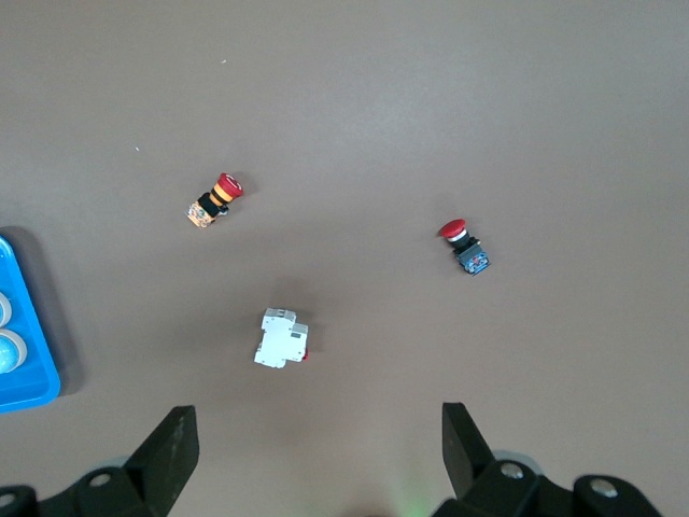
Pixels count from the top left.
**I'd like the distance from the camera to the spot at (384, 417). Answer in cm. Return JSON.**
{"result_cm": 66.9}

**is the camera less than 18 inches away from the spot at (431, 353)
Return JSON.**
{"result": false}

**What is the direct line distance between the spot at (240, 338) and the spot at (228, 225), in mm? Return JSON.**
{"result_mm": 173}

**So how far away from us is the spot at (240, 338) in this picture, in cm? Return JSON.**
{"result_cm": 63.2}

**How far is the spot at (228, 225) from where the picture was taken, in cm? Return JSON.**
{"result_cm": 59.5}

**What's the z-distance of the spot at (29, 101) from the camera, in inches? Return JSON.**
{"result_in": 21.6}

